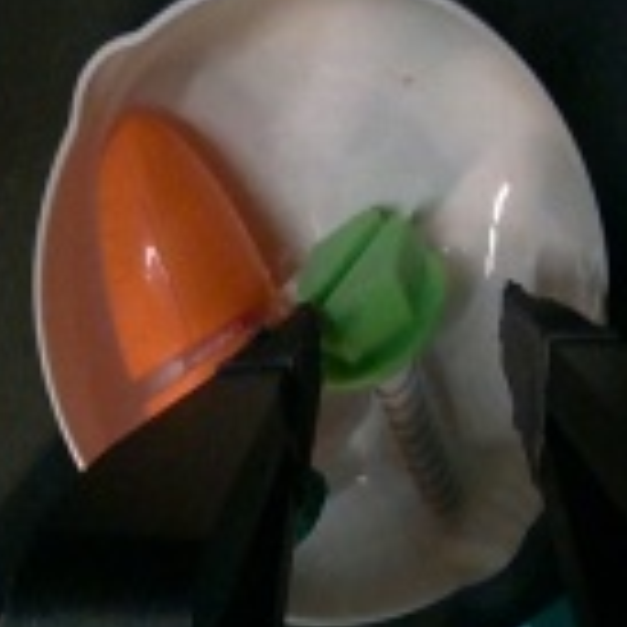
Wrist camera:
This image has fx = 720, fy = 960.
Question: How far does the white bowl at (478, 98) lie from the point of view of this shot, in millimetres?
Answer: 141

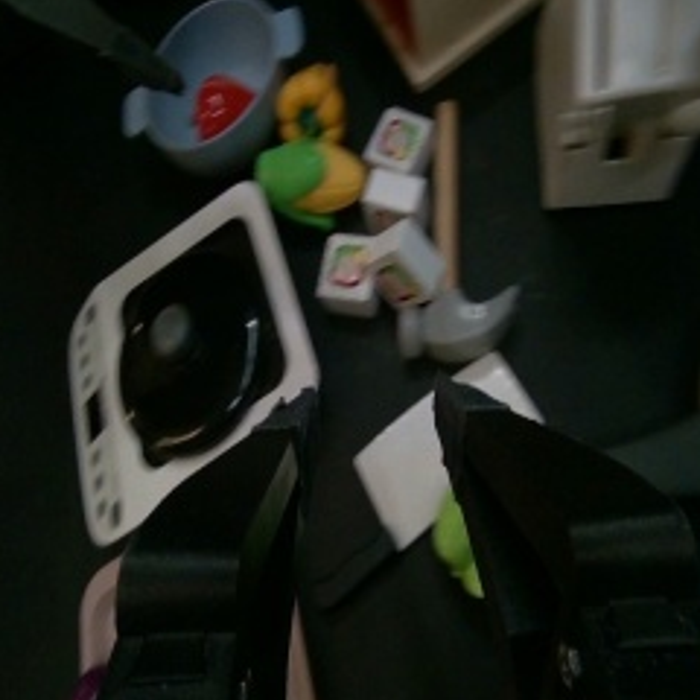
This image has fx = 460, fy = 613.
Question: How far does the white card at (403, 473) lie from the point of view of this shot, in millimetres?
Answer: 285

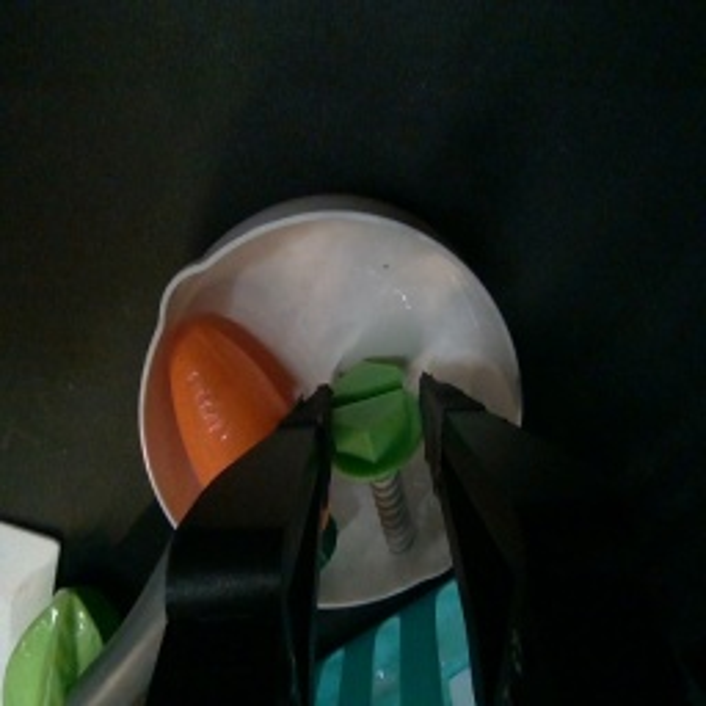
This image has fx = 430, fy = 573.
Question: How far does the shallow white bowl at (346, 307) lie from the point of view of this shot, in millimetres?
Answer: 133

